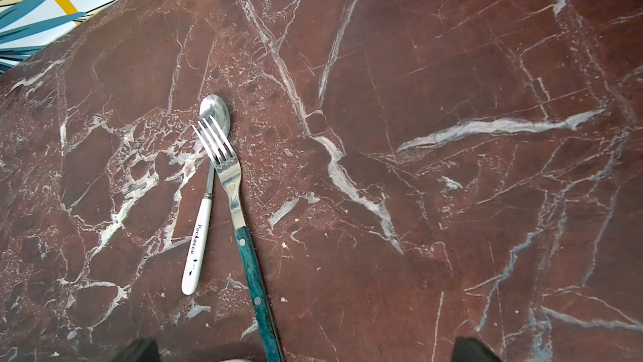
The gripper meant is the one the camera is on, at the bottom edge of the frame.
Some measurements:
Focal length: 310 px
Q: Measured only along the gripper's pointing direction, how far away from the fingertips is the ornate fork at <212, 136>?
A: 21.9 centimetres
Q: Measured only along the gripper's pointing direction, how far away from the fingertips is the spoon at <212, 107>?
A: 23.9 centimetres
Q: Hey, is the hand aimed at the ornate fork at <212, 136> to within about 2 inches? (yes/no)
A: no
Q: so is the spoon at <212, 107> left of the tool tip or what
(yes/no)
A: yes
